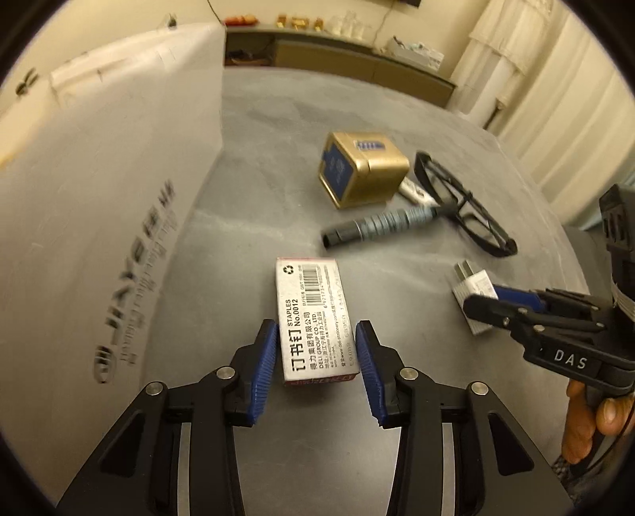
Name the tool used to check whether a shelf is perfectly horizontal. A spirit level
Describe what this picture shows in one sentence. A black gripper with blue pads reaches toward a small white box of staples on a grey table, with a gold and blue box, a pen-like grey object, black glasses, a white plug adapter and another hand-held gripper nearby.
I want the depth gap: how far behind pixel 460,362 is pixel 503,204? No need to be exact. About 132 millimetres.
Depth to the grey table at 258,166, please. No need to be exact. About 201 millimetres.
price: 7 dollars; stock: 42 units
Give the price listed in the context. 7 dollars
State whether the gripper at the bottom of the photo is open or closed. The gripper is open, with its jaws on either side of the small box.
